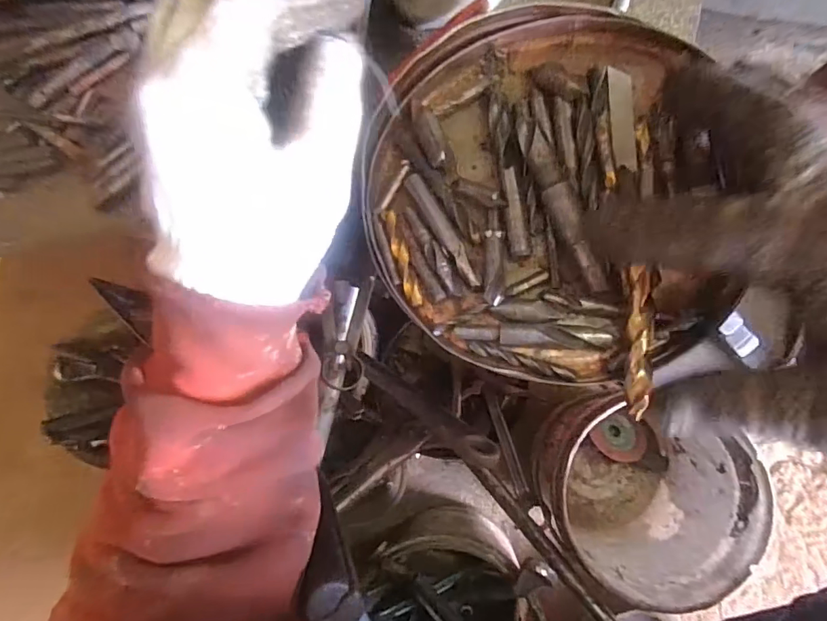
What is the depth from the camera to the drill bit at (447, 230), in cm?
26.9
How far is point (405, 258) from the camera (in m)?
0.27
